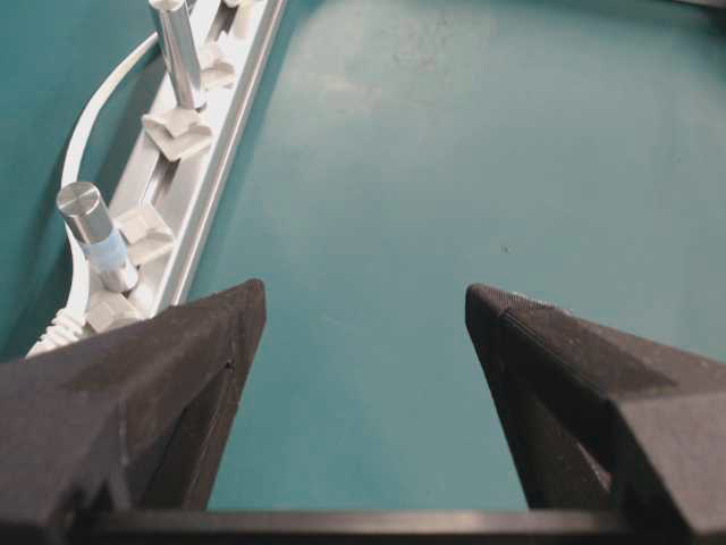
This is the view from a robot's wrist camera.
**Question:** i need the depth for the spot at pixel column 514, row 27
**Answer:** 35.3 cm

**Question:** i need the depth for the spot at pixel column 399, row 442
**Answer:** 25.7 cm

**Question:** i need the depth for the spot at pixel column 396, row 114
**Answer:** 32.6 cm

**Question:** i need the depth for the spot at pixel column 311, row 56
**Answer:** 33.9 cm

